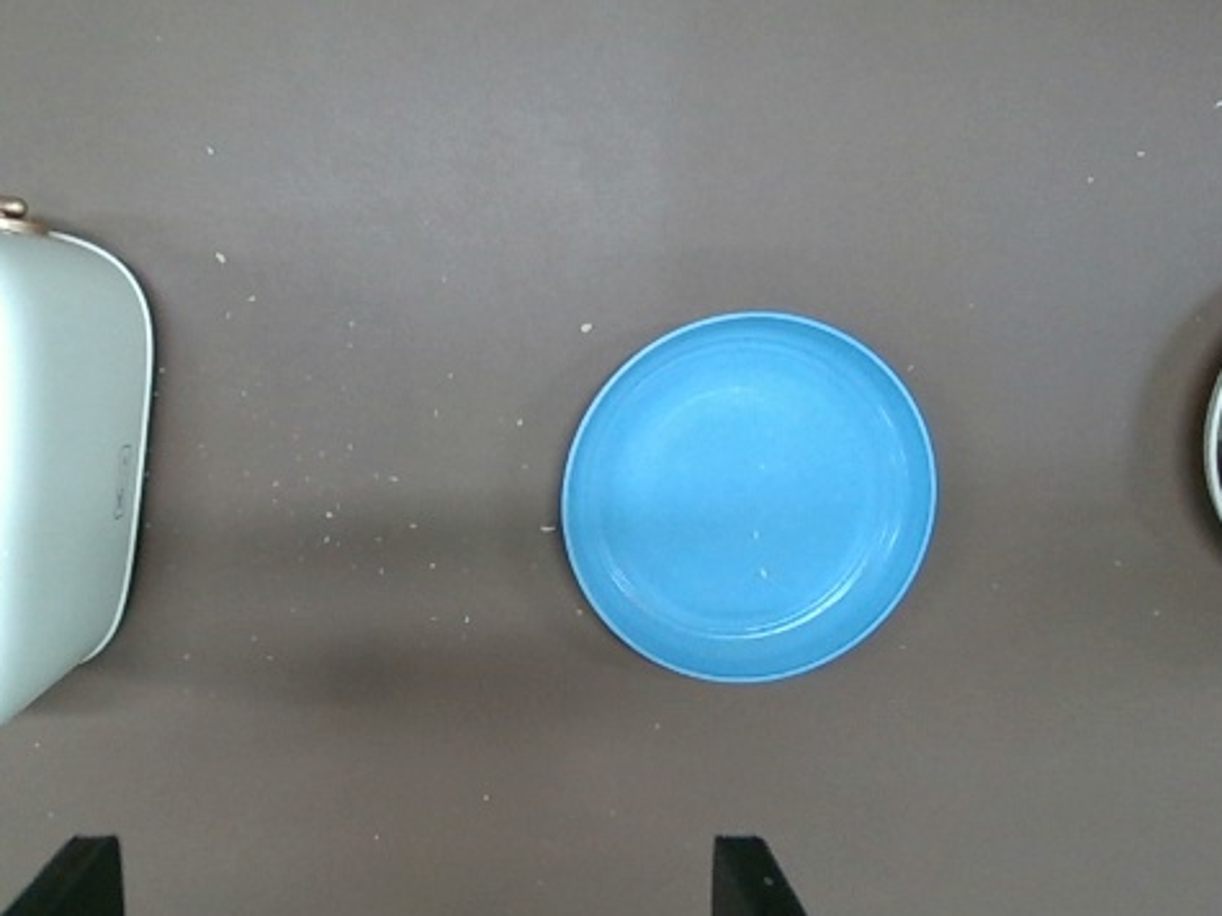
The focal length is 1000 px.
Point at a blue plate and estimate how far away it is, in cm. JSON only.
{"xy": [752, 482], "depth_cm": 54.0}
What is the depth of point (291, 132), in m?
0.517
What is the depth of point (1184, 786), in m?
0.579
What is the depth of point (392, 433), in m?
0.541
